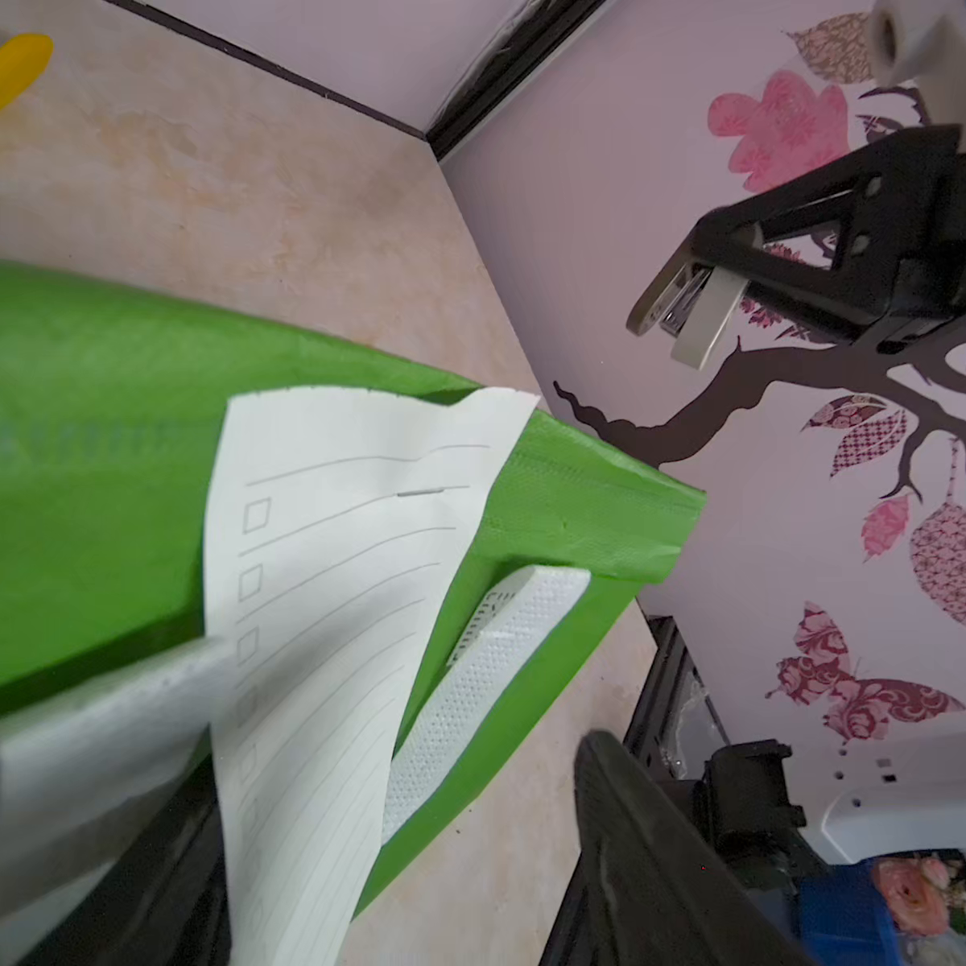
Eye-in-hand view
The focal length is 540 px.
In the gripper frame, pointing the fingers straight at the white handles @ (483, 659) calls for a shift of 23 mm to the right and 38 mm down.
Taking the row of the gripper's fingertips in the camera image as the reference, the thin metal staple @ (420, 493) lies above it.
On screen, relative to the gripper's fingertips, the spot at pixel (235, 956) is lower.
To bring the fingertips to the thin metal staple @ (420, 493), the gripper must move 2 mm to the right, 33 mm up and 35 mm forward.
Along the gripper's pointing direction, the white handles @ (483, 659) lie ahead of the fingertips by 62 mm.
